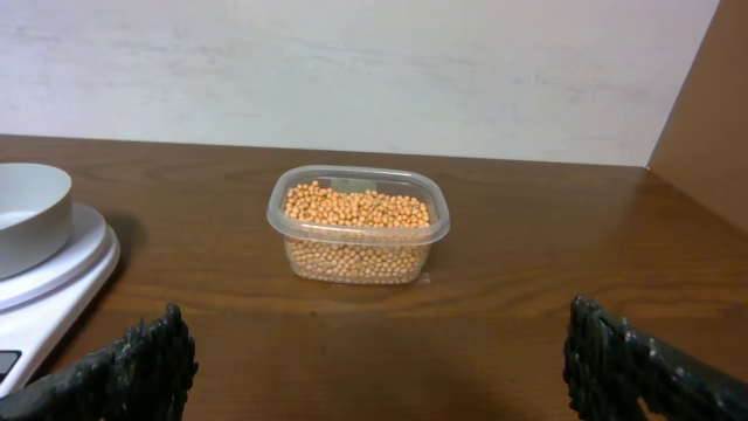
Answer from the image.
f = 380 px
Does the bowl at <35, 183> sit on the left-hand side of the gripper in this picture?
Yes.

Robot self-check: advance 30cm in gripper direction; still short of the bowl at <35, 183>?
No.

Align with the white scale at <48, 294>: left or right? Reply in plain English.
Aligning the TCP with the white scale requires a shift to the left.

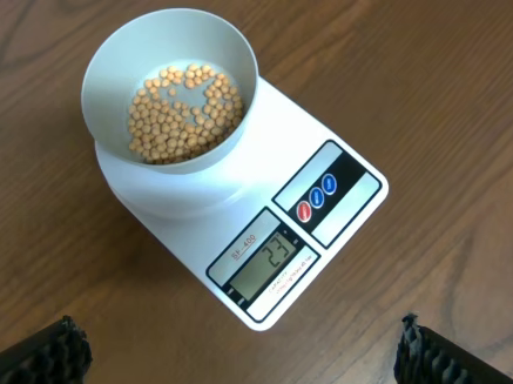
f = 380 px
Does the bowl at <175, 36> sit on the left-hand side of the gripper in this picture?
Yes.

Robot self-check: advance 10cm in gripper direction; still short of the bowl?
Yes.

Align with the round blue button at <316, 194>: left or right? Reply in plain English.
Aligning the TCP with the round blue button at <316, 194> requires a shift to the right.

